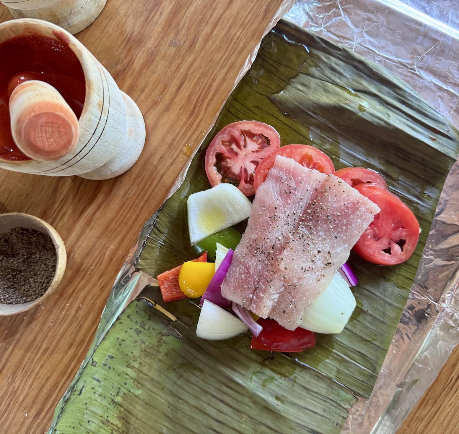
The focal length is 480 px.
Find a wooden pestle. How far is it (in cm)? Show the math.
Location: (41, 121)
Opposite edges: (21, 83), (60, 157)
Size in the image = sqrt((60 - 21)**2 + (157 - 83)**2) = 84 px
Actual size ~ 5.6 cm
Distance = focal length * actual size / size in the image = 480 * 5.6 / 84 = 32.0 cm
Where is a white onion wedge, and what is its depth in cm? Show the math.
Location: (215, 210)
Opposite edges: (188, 225), (243, 195)
Size in the image = sqrt((243 - 188)**2 + (225 - 195)**2) = 63 px
Actual size ~ 5.7 cm
Distance = focal length * actual size / size in the image = 480 * 5.7 / 63 = 43.4 cm
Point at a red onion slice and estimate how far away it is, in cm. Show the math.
Location: (217, 284)
Opposite edges: (213, 303), (229, 248)
Size in the image = sqrt((229 - 213)**2 + (303 - 248)**2) = 57 px
Actual size ~ 5.0 cm
Distance = focal length * actual size / size in the image = 480 * 5.0 / 57 = 42.1 cm
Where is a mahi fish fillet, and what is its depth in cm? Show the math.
Location: (294, 241)
Opposite edges: (252, 311), (333, 175)
Size in the image = sqrt((333 - 252)**2 + (311 - 175)**2) = 158 px
Actual size ~ 13.2 cm
Distance = focal length * actual size / size in the image = 480 * 13.2 / 158 = 40.1 cm
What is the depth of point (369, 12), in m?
0.469
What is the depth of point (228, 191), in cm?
42.7
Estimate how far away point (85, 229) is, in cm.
45.4
